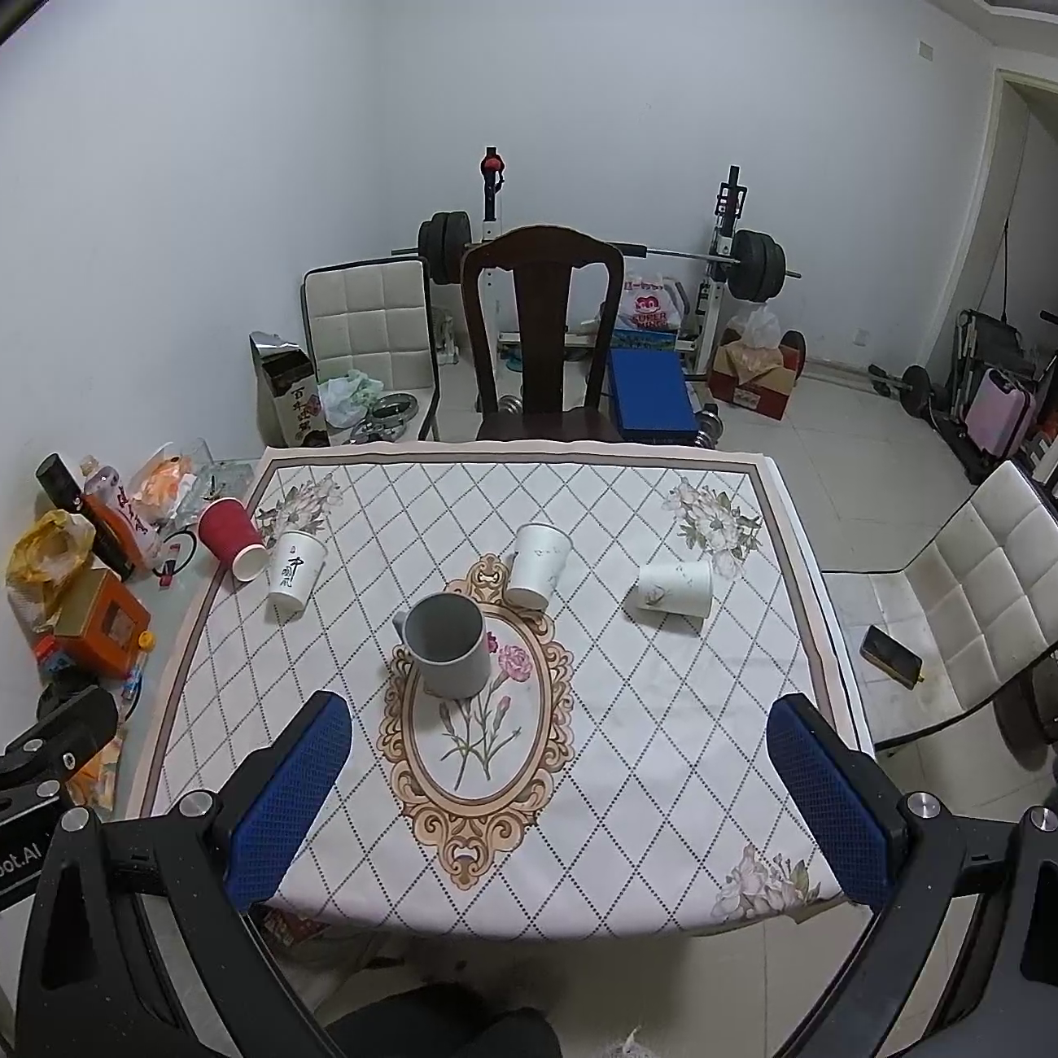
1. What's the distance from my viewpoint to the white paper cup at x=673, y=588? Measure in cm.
57.1 centimetres
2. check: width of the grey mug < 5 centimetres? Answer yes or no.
no
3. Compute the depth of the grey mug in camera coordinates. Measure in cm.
52.3 centimetres
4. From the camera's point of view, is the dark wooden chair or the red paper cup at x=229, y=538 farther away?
the dark wooden chair
